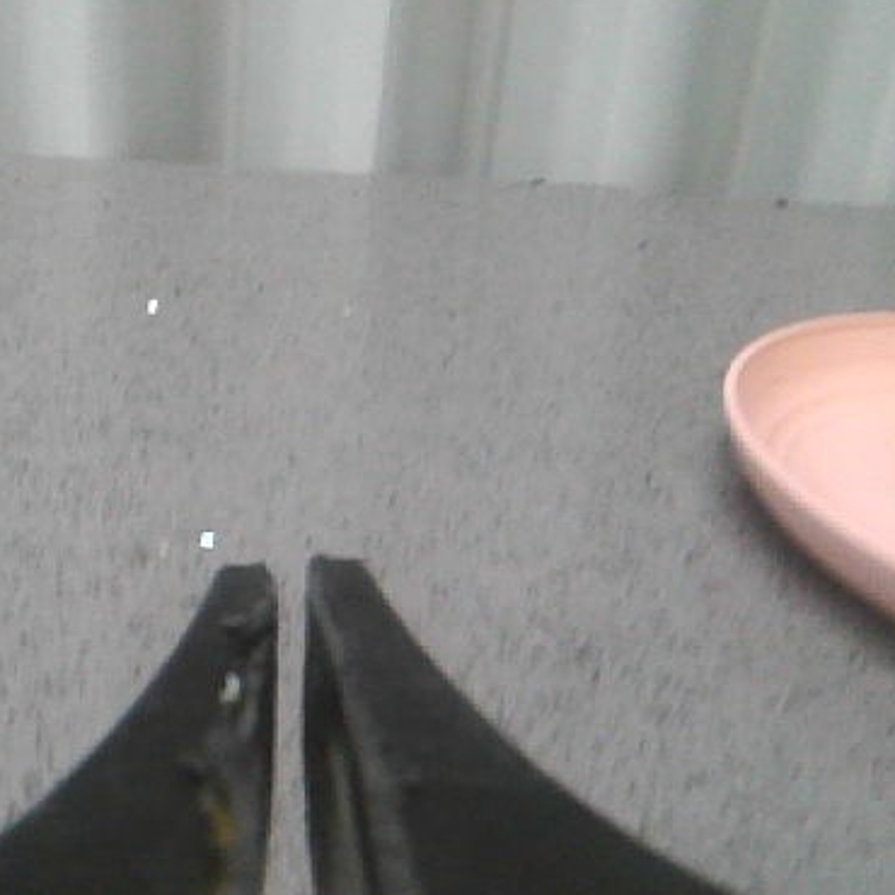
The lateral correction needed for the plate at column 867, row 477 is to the right.
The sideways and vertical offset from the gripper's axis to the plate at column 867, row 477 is 17.4 cm right and 8.3 cm down.
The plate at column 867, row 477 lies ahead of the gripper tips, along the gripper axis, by 22.0 cm.
